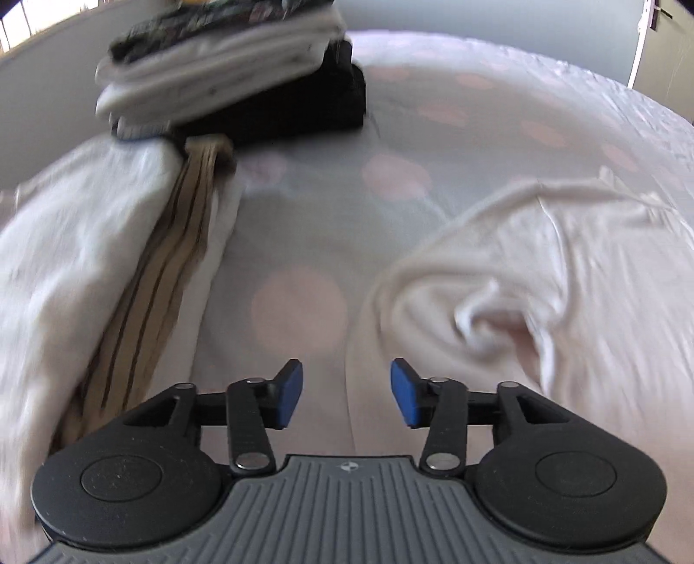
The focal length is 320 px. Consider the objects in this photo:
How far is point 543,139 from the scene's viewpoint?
1.178 ft

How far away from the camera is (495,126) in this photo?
0.374 meters

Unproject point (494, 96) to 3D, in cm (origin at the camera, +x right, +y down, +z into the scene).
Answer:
(25.2, -33.6, 44.1)

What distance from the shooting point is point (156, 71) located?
0.744 feet

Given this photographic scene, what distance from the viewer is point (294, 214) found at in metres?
0.291

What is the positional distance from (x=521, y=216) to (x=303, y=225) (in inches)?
8.16

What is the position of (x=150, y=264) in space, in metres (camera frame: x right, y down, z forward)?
(-0.120, -0.016, 0.169)

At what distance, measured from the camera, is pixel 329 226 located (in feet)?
0.914

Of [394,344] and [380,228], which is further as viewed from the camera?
[380,228]

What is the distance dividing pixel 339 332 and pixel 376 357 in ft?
0.102

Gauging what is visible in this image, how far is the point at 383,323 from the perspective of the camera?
0.736ft

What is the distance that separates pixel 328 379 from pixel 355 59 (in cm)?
66.9

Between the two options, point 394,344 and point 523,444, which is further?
point 394,344

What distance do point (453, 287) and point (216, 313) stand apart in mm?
184

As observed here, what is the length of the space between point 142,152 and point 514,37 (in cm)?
190.9

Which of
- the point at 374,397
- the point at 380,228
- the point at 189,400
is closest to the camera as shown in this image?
the point at 189,400

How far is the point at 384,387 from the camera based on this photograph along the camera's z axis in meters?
0.199

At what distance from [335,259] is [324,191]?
0.288 ft

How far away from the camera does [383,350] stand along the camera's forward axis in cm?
21.3

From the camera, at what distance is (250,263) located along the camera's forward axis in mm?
262

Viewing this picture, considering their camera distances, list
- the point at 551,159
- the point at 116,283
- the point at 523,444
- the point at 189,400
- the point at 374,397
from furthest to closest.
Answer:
the point at 551,159
the point at 374,397
the point at 116,283
the point at 189,400
the point at 523,444

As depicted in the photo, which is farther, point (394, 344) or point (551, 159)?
point (551, 159)

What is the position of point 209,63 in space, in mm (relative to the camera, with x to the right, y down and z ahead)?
(-134, -219, 232)
